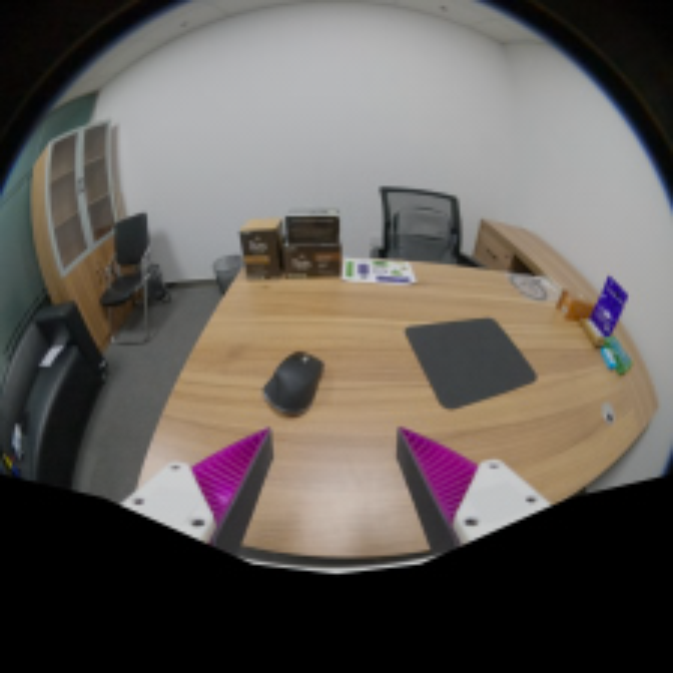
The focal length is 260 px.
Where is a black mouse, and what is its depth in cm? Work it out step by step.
Location: (292, 386)
Opposite edges: (278, 372), (313, 395)
Size in pixels = sqrt((313 - 278)**2 + (395 - 372)**2) = 42 px
Actual size ~ 6.3 cm
Distance = focal length * actual size / size in pixels = 260 * 6.3 / 42 = 39.0 cm
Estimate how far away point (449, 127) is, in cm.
120.7
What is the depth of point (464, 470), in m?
0.099
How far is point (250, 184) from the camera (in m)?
1.556
